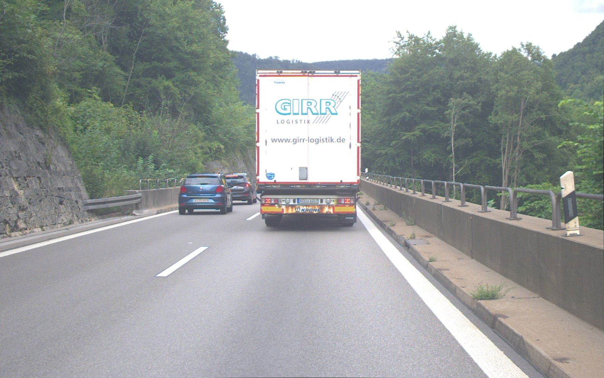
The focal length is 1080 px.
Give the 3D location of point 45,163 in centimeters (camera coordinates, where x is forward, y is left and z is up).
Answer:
(2863, 675, 58)

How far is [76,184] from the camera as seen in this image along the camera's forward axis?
31.3m

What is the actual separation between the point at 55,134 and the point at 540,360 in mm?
24154

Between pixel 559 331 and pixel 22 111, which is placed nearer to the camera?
pixel 559 331

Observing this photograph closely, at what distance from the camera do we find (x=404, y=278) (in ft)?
50.3

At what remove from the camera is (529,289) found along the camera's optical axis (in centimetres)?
1256

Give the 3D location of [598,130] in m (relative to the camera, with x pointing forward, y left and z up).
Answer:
(28.30, -7.83, 1.43)

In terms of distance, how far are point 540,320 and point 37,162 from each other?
20.1 m

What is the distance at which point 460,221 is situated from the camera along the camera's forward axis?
62.9 ft

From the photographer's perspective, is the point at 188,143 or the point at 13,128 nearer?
the point at 13,128

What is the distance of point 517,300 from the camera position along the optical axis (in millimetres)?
11650

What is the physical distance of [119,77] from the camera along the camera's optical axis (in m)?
78.5

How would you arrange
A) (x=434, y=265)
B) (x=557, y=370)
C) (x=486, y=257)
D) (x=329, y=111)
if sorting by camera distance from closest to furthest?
(x=557, y=370)
(x=486, y=257)
(x=434, y=265)
(x=329, y=111)

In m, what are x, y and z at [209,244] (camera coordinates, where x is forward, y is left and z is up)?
(21.87, 1.83, -1.20)

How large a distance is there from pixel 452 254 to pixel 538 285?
6099 mm

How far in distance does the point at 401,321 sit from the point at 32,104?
2058 centimetres

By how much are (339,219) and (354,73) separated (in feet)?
13.0

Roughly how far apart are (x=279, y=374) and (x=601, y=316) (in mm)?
3032

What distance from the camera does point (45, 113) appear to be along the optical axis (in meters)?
30.2

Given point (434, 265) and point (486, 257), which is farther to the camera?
point (434, 265)

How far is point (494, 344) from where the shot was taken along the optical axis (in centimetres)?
964

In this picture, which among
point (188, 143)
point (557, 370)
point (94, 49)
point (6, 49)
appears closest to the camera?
point (557, 370)

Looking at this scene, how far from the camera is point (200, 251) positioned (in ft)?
65.7
